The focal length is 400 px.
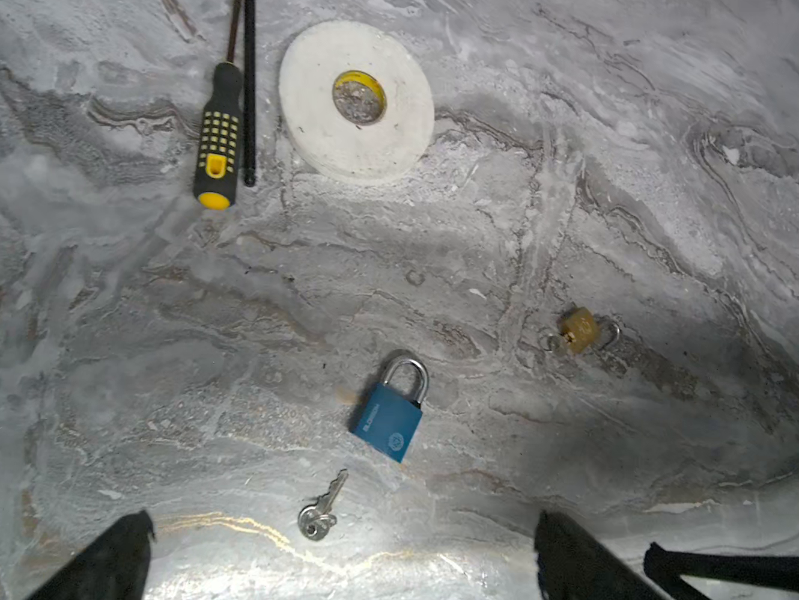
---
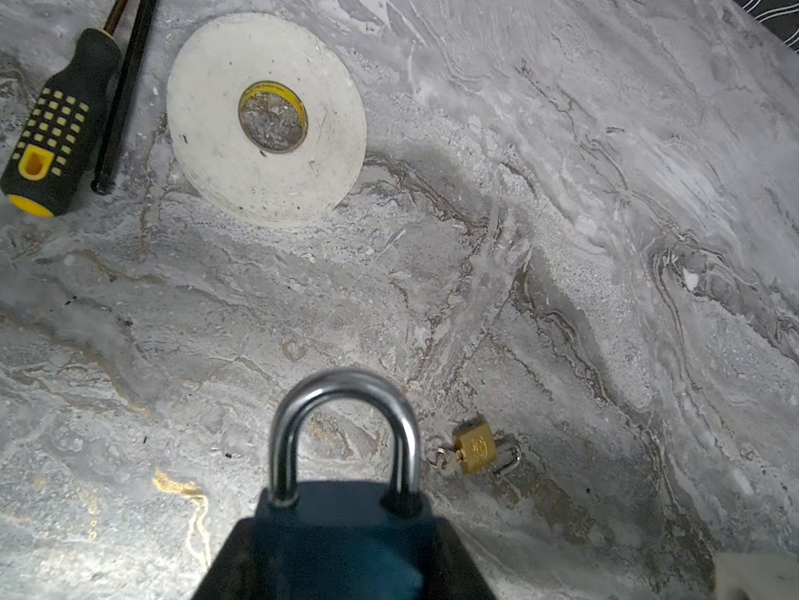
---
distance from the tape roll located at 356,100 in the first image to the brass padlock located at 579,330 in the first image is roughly 9 inches
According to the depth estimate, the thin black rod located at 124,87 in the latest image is 8 inches from the camera.
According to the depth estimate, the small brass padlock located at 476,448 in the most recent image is 10 inches from the camera.
